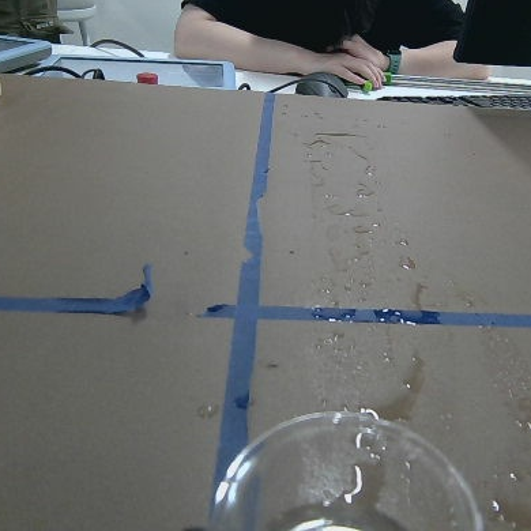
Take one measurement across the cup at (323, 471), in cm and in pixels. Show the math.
Physical span ≈ 7.5 cm
Opposite edges: (228, 471), (456, 471)
Span in pixels = 456 - 228 = 228 px
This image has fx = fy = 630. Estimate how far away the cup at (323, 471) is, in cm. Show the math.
Depth = focal length × physical span / span in pixels = 630 × 7.5 / 228 = 20.7 cm
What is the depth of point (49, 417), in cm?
21.5
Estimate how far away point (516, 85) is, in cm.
126.1
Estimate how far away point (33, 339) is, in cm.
25.1
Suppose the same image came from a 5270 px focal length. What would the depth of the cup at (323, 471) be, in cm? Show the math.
Depth = focal length × physical span / span in pixels = 5270 × 7.5 / 228 = 173.4 cm
